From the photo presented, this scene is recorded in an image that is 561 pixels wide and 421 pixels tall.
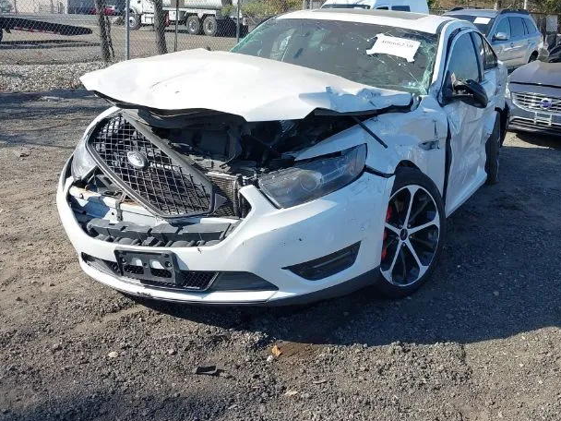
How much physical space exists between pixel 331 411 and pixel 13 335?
172 centimetres

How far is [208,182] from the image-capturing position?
134 inches

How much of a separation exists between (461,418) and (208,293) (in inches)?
53.1

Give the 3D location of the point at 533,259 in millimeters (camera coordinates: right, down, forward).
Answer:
(1852, 361, 4760)

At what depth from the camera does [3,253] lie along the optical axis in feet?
14.7

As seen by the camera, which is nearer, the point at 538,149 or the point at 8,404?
the point at 8,404

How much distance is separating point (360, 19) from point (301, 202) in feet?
7.86

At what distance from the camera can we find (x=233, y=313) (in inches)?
150

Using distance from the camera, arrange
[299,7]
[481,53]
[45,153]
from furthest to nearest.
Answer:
[299,7], [45,153], [481,53]

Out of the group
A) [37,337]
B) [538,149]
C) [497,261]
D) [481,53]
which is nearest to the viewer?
[37,337]

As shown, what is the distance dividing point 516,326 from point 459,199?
4.59 feet

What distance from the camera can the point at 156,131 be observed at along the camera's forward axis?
12.5 feet

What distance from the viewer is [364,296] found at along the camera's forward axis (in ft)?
13.2

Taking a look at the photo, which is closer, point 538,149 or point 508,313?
point 508,313

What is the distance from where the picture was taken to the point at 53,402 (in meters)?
2.97

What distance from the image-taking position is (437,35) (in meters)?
4.86

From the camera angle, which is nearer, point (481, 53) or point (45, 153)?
point (481, 53)

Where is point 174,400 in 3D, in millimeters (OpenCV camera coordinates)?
(-479, 860, 3038)

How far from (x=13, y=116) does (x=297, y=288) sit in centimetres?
684

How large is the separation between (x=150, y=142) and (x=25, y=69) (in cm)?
1095

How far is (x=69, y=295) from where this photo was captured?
12.9 feet

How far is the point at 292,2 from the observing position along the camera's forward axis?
22951 millimetres

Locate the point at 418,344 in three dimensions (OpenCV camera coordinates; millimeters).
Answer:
(747, 725, 3563)
